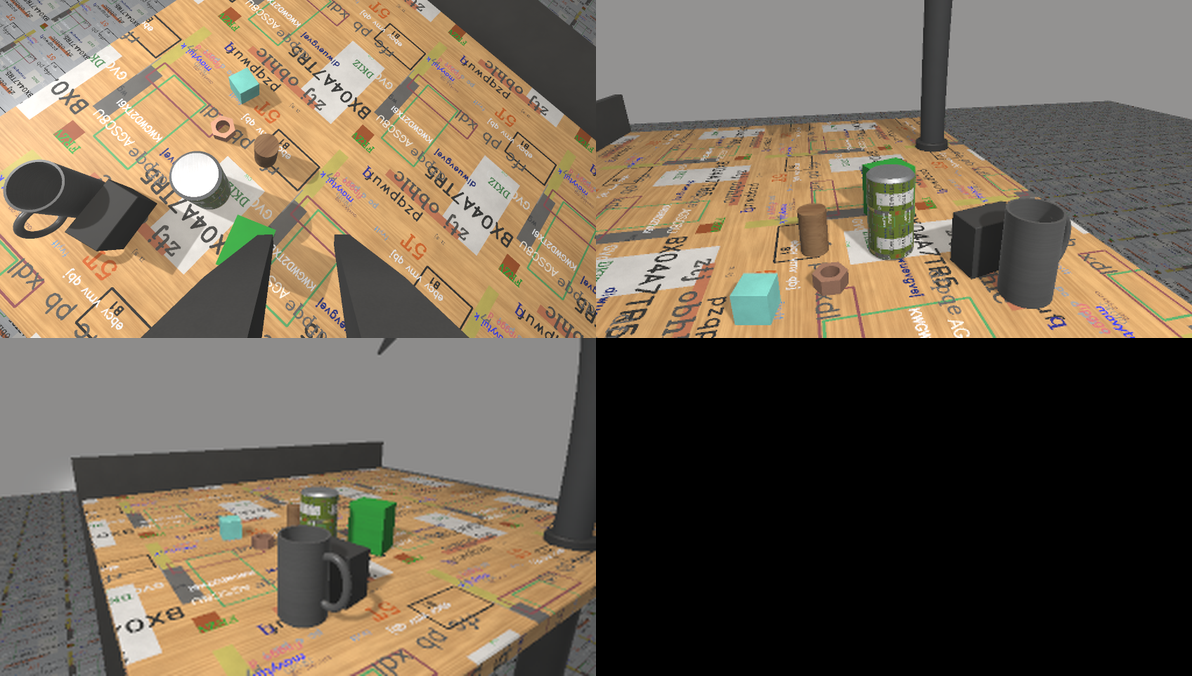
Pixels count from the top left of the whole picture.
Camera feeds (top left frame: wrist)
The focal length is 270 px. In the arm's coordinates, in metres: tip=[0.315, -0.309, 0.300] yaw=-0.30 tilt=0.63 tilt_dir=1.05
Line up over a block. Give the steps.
Block: pixel (242, 236)
Spot straight below the gripper: (270, 238)
Gap right in the picture ≈ -0.042 m
Gap up in the picture ≈ 0.003 m
Picture right, in the arm's axes = (cos(yaw), sin(yaw)) = (cos(-0.30), sin(-0.30)) = (0.955, -0.296)
Picture up, in the arm's axes = (-sin(yaw), cos(yaw)) = (0.296, 0.955)
Move = gap right × picture right + gap up × picture up = -0.042 × (0.955, -0.296) + 0.003 × (0.296, 0.955) = (-0.039, 0.015) m
Goal = tip + move = (0.315, -0.309) + (-0.039, 0.015) = (0.276, -0.294) m
Distance to move = √((-0.039)² + 0.015²) = 0.042 m
Lined up before the move (within 0.02 m)? 0.042 ≥ 0.02, so no
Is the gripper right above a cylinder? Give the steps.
Cylinder: pixel (265, 150)
Spot straight below the gripper: (270, 238)
Gap right in the picture ≈ -0.014 m
Gap up in the picture ≈ 0.135 m
Picture right, in the arm's axes = (cos(yaw), sin(yaw)) = (cos(-0.30), sin(-0.30)) = (0.955, -0.296)
Picture up, in the arm's axes = (-sin(yaw), cos(yaw)) = (0.296, 0.955)
Move = gap right × picture right + gap up × picture up = -0.014 × (0.955, -0.296) + 0.135 × (0.296, 0.955) = (0.027, 0.133) m
Goal = tip + move = (0.315, -0.309) + (0.027, 0.133) = (0.342, -0.176) m
Distance to move = √(0.027² + 0.133²) = 0.136 m
Lined up (within 0.02 m)? 0.136 ≥ 0.02, so no
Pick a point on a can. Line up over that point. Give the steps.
Can: pixel (200, 180)
Spot straight below the gripper: (270, 238)
Gap right in the picture ≈ -0.096 m
Gap up in the picture ≈ 0.072 m
Picture right, in the arm's axes = (cos(yaw), sin(yaw)) = (cos(-0.30), sin(-0.30)) = (0.955, -0.296)
Picture up, in the arm's axes = (-sin(yaw), cos(yaw)) = (0.296, 0.955)
Move = gap right × picture right + gap up × picture up = -0.096 × (0.955, -0.296) + 0.072 × (0.296, 0.955) = (-0.070, 0.097) m
Goal = tip + move = (0.315, -0.309) + (-0.070, 0.097) = (0.245, -0.212) m
Distance to move = √((-0.070)² + 0.097²) = 0.120 m
Lined up before the move (within 0.02 m)? 0.120 ≥ 0.02, so no
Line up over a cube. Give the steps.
Cube: pixel (244, 85)
Spot straight below the gripper: (270, 238)
Gap right in the picture ≈ -0.055 m
Gap up in the picture ≈ 0.262 m
Picture right, in the arm's axes = (cos(yaw), sin(yaw)) = (cos(-0.30), sin(-0.30)) = (0.955, -0.296)
Picture up, in the arm's axes = (-sin(yaw), cos(yaw)) = (0.296, 0.955)
Move = gap right × picture right + gap up × picture up = -0.055 × (0.955, -0.296) + 0.262 × (0.296, 0.955) = (0.025, 0.266) m
Goal = tip + move = (0.315, -0.309) + (0.025, 0.266) = (0.340, -0.043) m
Distance to move = √(0.025² + 0.266²) = 0.267 m
Lined up before the move (within 0.02 m)? 0.267 ≥ 0.02, so no
